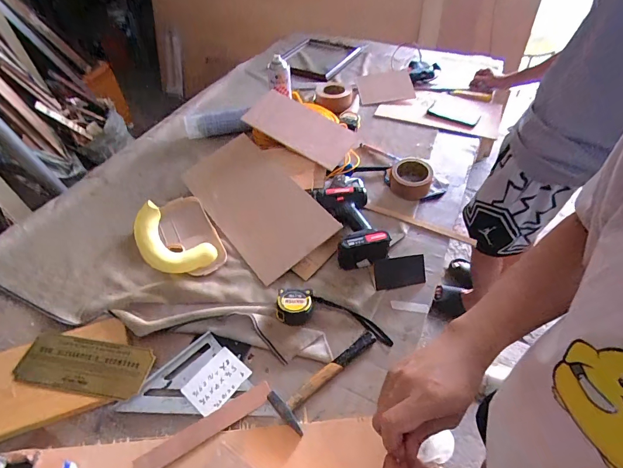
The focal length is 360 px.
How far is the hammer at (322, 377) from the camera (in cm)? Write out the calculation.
Opposite edges: (367, 331), (291, 427)
Real size parallel to the image plane ≈ 20.2 cm
Size in pixels = √((367 - 291)² + (427 - 331)²) = 122 px
Depth = focal length × real size / size in pixels = 360 × 20.2 / 122 = 59.6 cm
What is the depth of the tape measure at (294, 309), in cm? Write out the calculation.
Opposite edges: (276, 307), (313, 307)
Real size parallel to the image plane ≈ 6.9 cm
Size in pixels = 313 - 276 = 37 px
Depth = focal length × real size / size in pixels = 360 × 6.9 / 37 = 67.1 cm
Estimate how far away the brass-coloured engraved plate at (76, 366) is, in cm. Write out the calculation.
Opposite edges: (22, 357), (146, 377)
Real size parallel to the image plane ≈ 21.2 cm
Size in pixels = √((146 - 22)² + (377 - 357)²) = 126 px
Depth = focal length × real size / size in pixels = 360 × 21.2 / 126 = 60.6 cm
